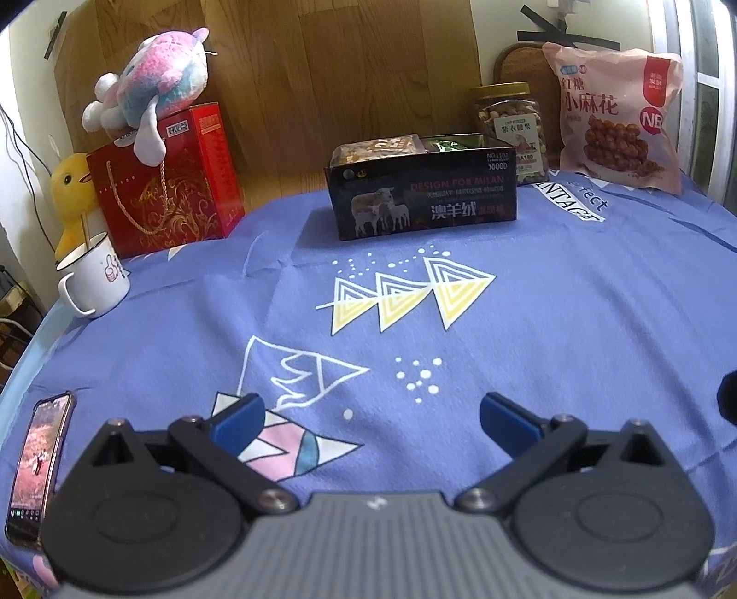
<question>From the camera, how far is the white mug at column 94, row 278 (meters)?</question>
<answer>0.314 m</answer>
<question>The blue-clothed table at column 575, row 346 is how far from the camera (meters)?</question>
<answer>0.206 m</answer>
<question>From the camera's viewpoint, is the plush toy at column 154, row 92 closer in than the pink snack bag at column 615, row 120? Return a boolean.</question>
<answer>true</answer>
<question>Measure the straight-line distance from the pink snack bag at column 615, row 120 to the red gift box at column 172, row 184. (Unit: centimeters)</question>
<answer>64.7 cm</answer>
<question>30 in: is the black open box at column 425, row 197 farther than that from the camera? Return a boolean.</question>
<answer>false</answer>
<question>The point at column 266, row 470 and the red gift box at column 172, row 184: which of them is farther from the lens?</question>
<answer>the red gift box at column 172, row 184</answer>
